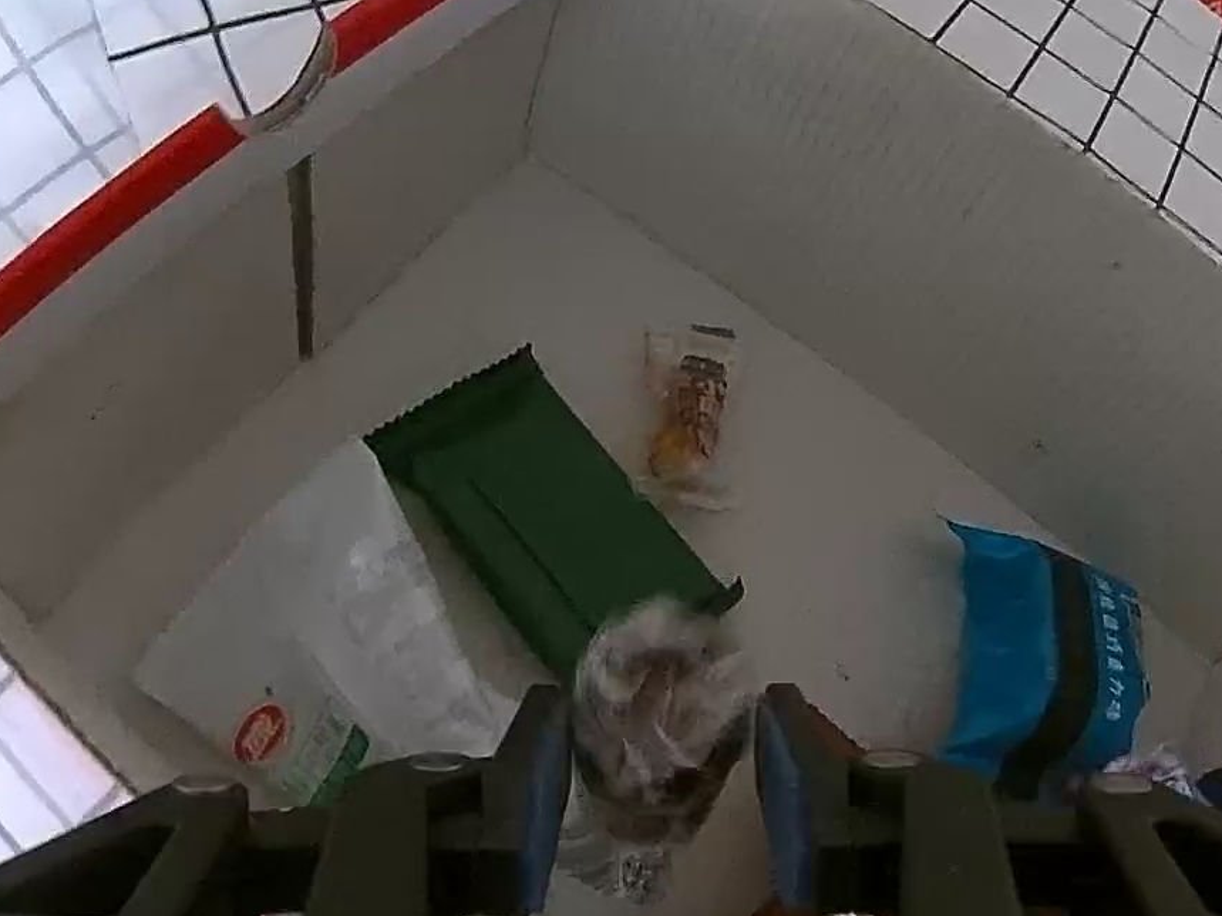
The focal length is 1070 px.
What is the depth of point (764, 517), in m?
0.282
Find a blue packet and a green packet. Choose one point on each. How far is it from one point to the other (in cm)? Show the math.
Blue packet: at (1049, 662), depth: about 24.0 cm
Green packet: at (528, 494), depth: about 25.5 cm
Offset in the image plane: about 13.1 cm
Depth offset = 25.5 - 24.0 = 1.5 cm
Total distance = sqrt(offset in the image plane^2 + depth offset^2) = sqrt(13.1^2 + 1.5^2) = 13.2 cm
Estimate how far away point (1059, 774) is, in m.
0.239
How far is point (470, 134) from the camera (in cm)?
26.5
